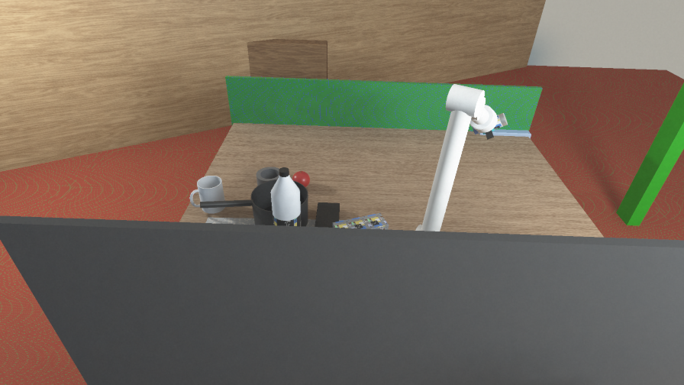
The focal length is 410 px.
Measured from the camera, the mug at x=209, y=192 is 1.48 metres away.
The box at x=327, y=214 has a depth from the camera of 1.49 metres.
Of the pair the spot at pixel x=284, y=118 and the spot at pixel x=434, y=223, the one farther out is the spot at pixel x=284, y=118.
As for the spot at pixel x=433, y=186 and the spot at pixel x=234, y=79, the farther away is the spot at pixel x=234, y=79.
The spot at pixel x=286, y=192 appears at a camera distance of 1.22 metres.
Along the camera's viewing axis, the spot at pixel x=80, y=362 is 0.94 metres out.
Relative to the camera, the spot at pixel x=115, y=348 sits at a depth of 0.90 metres.
